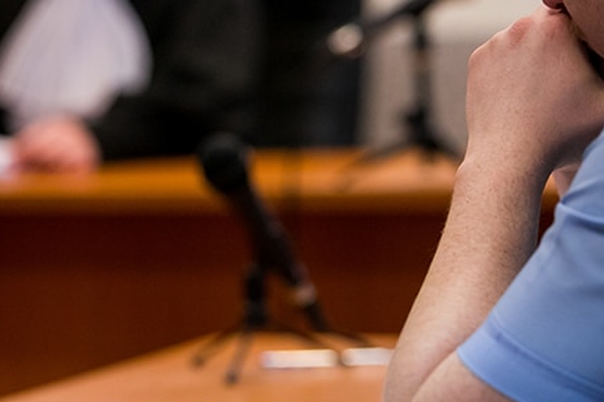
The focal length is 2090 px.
**Question:** Find the depth of the microphone stand at (263,323).
a) 1.26 meters
b) 3.57 meters
c) 2.12 meters
d) 0.75 meters
**Answer:** c) 2.12 meters

